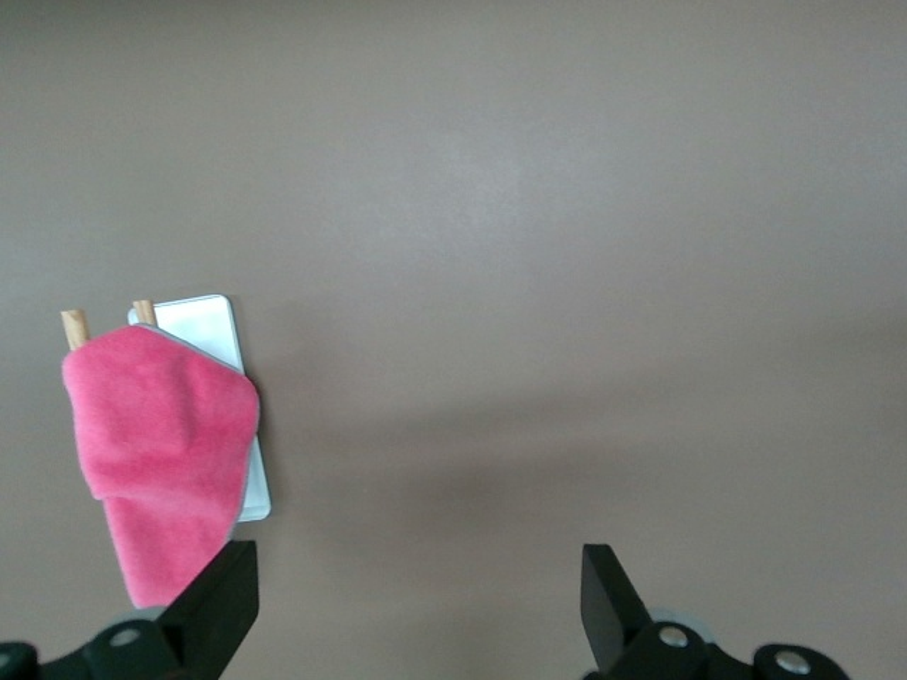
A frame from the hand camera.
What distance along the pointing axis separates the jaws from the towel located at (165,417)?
29.4 cm.

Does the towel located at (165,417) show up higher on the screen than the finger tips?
Yes.

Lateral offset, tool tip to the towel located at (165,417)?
23.7 cm left.

